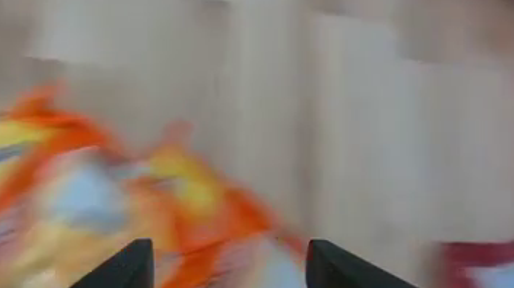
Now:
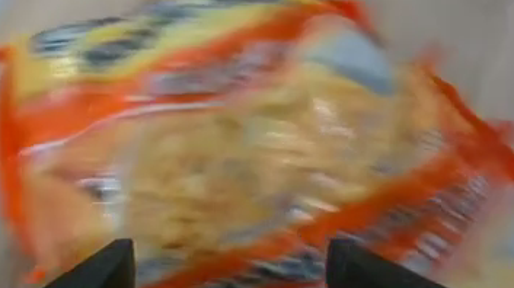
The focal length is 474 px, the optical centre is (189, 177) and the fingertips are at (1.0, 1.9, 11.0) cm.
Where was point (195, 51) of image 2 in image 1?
out of view
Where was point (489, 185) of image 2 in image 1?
[239, 253]
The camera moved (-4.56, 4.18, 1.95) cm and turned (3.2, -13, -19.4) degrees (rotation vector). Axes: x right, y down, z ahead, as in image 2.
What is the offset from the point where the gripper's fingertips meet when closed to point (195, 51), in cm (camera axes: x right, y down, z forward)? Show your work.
Same point in image 1: out of view, so can't triangulate
Depth by eye: about 13.2 cm
Right of the camera = (x - centre x) * depth / focal length = (195 - 189) * 13.2 / 474 = 0.2 cm
Down from the camera = (y - centre y) * depth / focal length = (51 - 177) * 13.2 / 474 = -3.5 cm
Offset = (right, down, depth) - fingertips = (0.2, -3.5, 13.2) - (1.0, 1.9, 11.0) = (-0.8, -5.4, 2.2) cm
Between the fingers? no
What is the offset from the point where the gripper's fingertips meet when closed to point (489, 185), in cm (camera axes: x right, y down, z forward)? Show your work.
Same point in image 1: (239, 253)
Lens distortion: small
Corrected for the turn = (239, 253) rotated by (-3.2, 13, 19.4) degrees = (316, 316)
Disparity in x = 316 - 489 = -173 px
Pixels from centre = 316 - 189 = 127 px
Depth = (focal length * move right - pixels from centre * move ahead) / disparity = (474 * (-4.56) - 127 * 1.95) / (-173) = (-2161.44 - 247.65) / (-173) = -2409.09 / (-173) = 13.9 cm
Right of the camera = (x - centre x) * depth / focal length = (489 - 189) * 13.9 / 474 = 8.8 cm
Down from the camera = (y - centre y) * depth / focal length = (185 - 177) * 13.9 / 474 = 0.2 cm
Offset = (right, down, depth) - fingertips = (8.8, 0.2, 13.9) - (1.0, 1.9, 11.0) = (7.8, -1.7, 2.9) cm
Between the fingers? no
